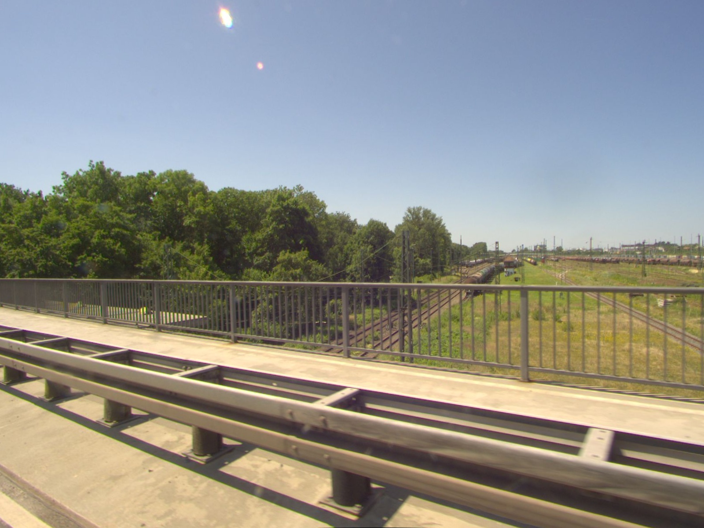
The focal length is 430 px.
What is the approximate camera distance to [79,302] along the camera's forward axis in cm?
1114

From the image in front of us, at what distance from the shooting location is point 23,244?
44.9 metres

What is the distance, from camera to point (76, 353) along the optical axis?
16.0 feet

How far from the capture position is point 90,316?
1121 centimetres

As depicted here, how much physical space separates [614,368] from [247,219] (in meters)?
60.9

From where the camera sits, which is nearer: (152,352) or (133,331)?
(152,352)

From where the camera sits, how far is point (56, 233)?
1867 inches

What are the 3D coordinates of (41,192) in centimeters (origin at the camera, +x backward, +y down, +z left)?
(-5307, -816, 3680)

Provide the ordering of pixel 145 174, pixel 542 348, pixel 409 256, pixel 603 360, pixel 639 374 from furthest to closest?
pixel 145 174
pixel 542 348
pixel 603 360
pixel 639 374
pixel 409 256

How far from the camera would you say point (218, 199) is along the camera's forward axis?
75.2m

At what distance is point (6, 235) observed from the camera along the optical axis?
4789cm

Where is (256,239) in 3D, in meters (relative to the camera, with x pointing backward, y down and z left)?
(-72.70, -3.92, 15.85)

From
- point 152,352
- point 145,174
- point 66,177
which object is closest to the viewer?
point 152,352

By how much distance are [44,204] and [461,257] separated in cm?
4784

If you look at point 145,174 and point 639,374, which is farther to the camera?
point 145,174

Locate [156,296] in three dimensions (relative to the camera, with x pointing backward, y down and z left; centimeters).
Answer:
(-865, 62, 383)

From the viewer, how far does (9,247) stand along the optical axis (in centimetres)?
4386

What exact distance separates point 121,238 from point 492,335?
48.6 m

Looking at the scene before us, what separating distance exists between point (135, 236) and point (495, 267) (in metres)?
49.3

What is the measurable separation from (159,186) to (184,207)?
6445mm

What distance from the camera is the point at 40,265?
4076 cm

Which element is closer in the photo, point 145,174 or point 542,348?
point 542,348

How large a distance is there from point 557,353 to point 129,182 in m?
64.4
